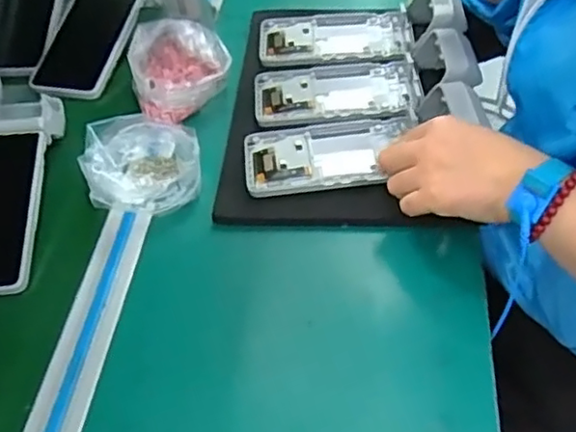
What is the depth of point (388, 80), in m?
0.59
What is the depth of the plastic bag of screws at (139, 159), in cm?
56.5
